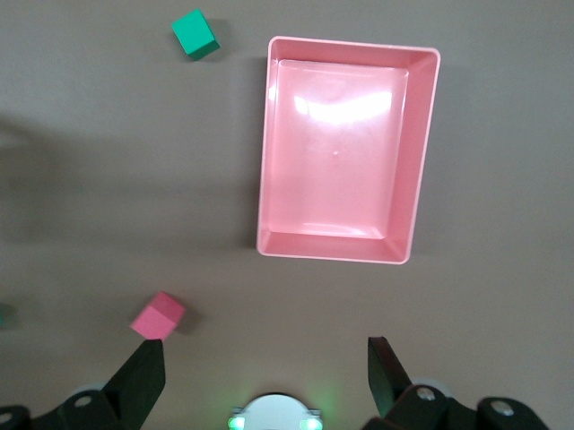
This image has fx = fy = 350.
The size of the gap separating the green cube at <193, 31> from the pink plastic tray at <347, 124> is 3.3 in.
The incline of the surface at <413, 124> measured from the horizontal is 85°.
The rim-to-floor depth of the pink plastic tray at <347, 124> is 3.6 in.
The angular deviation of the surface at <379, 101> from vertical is 89°.
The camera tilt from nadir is 14°.
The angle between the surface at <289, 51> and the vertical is 6°.
